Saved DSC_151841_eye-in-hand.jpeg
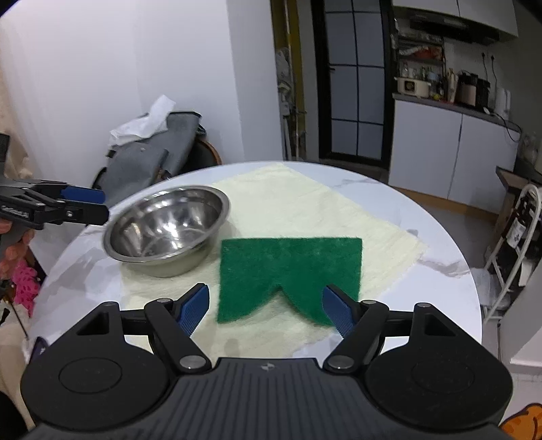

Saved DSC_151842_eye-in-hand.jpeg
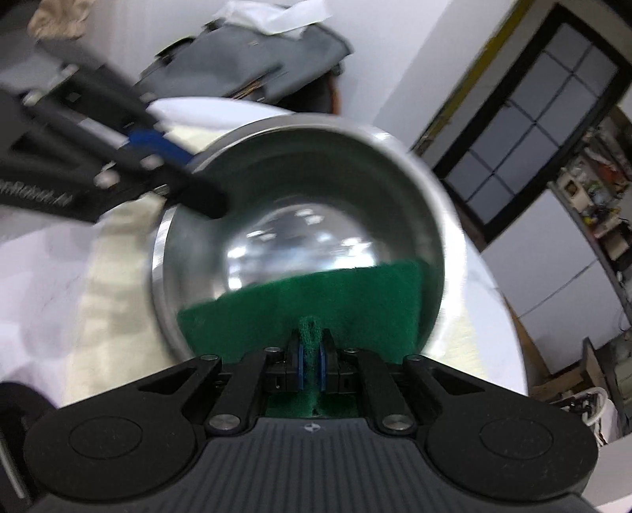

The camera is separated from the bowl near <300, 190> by 156 mm.
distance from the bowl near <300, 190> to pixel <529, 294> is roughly 1812 mm
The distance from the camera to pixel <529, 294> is 1411 mm.
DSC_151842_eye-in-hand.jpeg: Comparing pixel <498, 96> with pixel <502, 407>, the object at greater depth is pixel <498, 96>.
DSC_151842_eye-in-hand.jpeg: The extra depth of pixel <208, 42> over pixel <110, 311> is 310 mm.
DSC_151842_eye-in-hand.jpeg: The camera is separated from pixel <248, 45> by 438 mm.
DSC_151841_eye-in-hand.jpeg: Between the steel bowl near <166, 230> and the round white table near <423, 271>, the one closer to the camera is the round white table.
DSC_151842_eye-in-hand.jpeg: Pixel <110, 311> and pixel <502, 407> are 187 mm apart.
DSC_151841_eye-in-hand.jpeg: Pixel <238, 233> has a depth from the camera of 317 mm.
